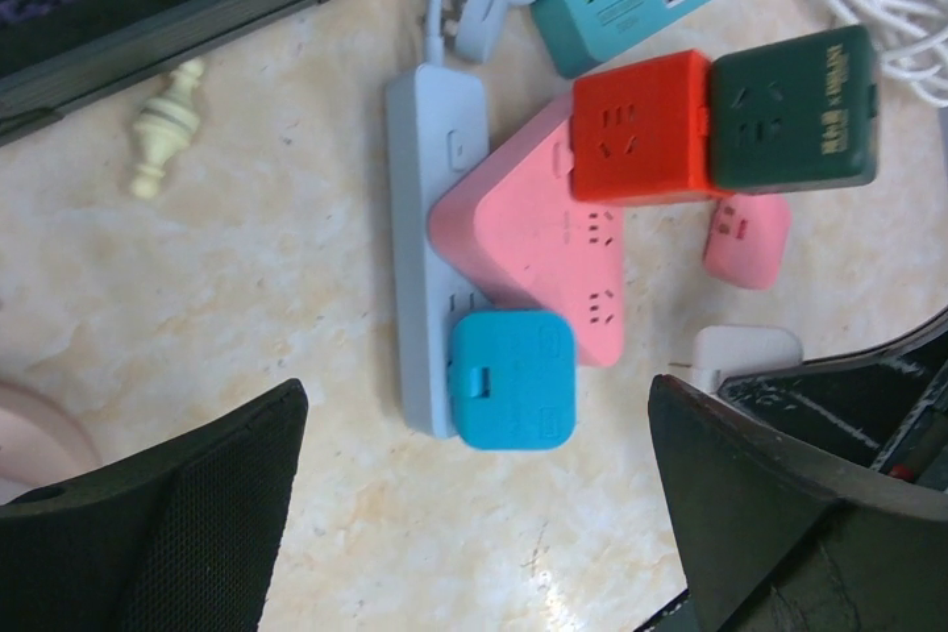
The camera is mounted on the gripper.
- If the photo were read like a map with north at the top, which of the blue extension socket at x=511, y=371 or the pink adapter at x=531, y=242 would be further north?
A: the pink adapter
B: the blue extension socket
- A: the pink adapter
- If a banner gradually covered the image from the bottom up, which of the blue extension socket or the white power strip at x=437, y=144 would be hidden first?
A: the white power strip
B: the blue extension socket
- B: the blue extension socket
